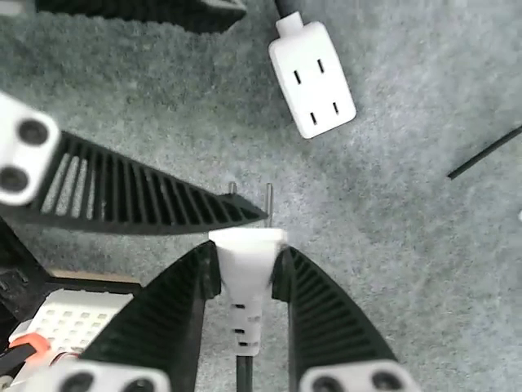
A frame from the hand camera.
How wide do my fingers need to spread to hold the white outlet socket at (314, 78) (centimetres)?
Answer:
3.0 centimetres
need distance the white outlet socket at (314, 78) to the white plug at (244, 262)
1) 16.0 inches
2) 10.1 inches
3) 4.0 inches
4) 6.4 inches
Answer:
3
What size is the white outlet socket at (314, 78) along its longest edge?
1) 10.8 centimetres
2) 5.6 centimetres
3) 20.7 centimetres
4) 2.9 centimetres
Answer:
2
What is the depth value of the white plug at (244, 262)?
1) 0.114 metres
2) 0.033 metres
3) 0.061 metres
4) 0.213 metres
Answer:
1
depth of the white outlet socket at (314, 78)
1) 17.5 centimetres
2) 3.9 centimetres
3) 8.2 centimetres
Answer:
1
